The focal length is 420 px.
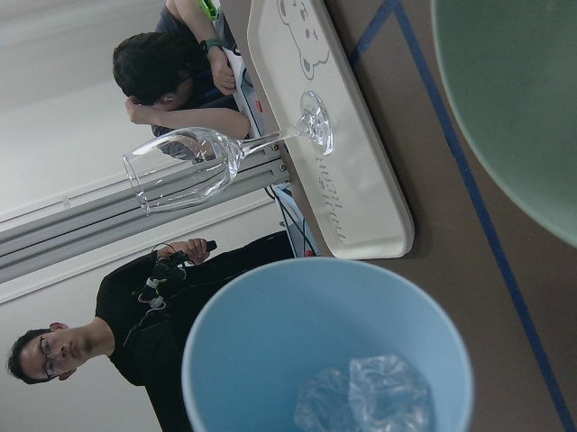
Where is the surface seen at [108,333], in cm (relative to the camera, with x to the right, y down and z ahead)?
(-50.4, 32.2, 117.2)

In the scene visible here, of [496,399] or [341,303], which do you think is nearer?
[341,303]

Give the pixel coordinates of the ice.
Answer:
(365, 396)

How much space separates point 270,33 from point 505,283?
1.213 feet

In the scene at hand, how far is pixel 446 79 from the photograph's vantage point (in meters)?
0.15

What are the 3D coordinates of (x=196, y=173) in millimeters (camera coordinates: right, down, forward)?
(-87, -43, 397)

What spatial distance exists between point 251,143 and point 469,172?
23.3 cm

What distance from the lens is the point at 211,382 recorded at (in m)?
0.16

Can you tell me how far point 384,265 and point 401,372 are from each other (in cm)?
26.3

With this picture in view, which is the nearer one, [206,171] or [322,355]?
[322,355]

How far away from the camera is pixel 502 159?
0.486 feet

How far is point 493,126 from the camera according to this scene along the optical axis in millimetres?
152

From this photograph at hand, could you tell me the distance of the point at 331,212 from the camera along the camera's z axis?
51.0cm

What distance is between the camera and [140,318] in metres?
1.19

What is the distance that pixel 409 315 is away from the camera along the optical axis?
16.1 centimetres

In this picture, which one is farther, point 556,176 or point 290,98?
point 290,98

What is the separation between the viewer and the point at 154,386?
1128 millimetres

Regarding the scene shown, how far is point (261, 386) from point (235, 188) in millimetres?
449
